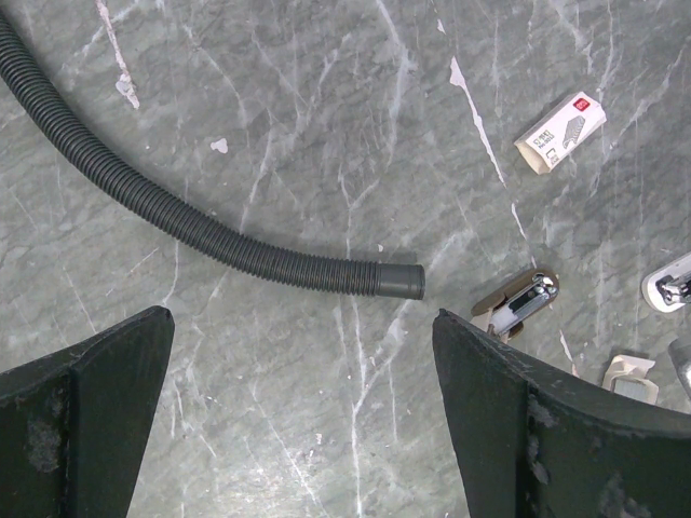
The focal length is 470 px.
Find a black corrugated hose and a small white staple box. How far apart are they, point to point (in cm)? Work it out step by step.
Black corrugated hose: pixel (353, 277), depth ≈ 31.5 cm
Small white staple box: pixel (577, 118), depth ≈ 31.7 cm
Offset across the image ≈ 18.8 cm
Depth offset = 31.7 − 31.5 = 0.2 cm
Distance = √(offset across the image² + depth offset²) = √(18.8² + 0.2²) = 18.8 cm
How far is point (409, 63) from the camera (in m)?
0.34
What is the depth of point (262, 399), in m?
0.34
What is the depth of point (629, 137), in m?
0.34
